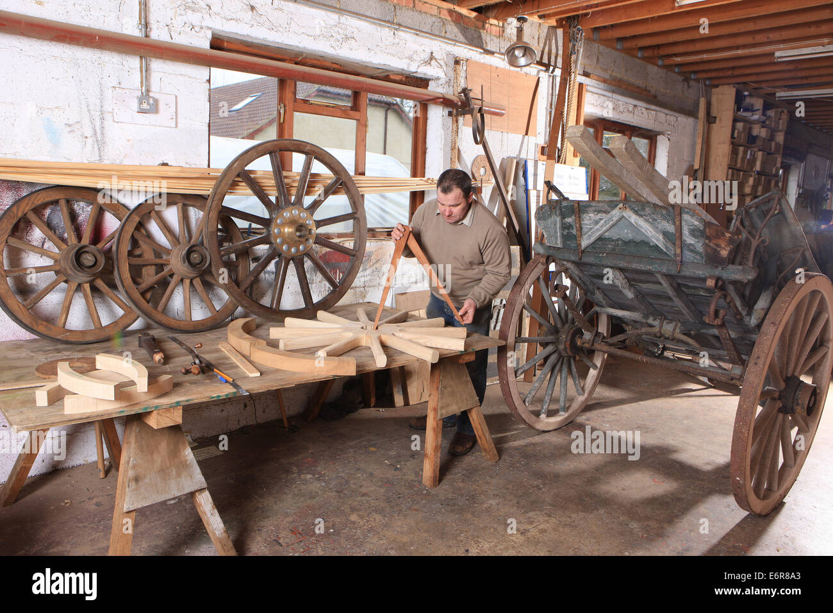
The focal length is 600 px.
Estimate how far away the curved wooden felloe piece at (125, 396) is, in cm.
203.3
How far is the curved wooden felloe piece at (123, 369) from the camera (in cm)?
217.6
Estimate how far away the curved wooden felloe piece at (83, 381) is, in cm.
197.1
